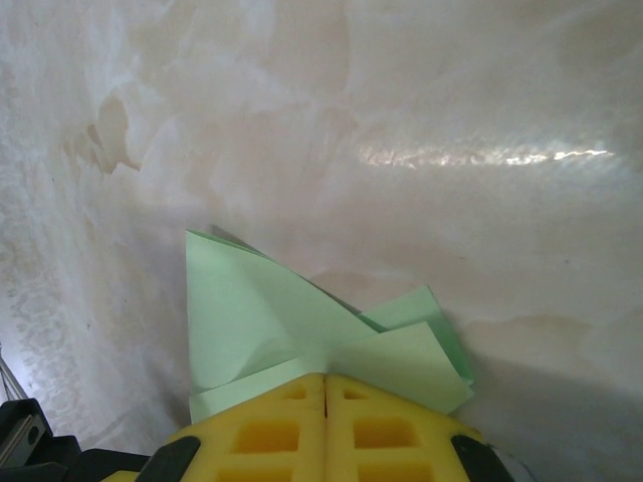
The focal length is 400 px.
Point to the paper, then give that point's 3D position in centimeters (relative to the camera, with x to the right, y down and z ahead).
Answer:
(260,311), at (-1.6, 1.7, 10.3)

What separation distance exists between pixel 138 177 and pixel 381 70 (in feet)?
0.342

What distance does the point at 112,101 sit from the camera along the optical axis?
0.141 m

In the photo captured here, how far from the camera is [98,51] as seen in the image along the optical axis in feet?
0.457

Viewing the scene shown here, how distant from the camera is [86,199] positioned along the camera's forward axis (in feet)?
0.593

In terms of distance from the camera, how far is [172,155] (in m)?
0.120

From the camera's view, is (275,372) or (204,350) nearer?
(275,372)

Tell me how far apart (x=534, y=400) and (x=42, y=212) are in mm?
276

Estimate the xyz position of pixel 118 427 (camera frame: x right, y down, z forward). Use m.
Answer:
(-0.119, 0.106, 0.229)

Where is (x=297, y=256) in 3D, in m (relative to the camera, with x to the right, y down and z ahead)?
(-0.006, 0.003, 0.092)

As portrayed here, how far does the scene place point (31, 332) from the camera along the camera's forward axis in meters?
0.356

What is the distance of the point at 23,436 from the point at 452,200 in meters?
0.166

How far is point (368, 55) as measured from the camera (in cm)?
6.8

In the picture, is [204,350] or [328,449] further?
[204,350]

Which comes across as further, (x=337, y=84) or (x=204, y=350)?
(x=204, y=350)

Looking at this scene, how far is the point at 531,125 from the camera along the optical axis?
5.4 centimetres

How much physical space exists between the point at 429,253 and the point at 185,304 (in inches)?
3.76

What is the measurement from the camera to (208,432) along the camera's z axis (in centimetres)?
6.5
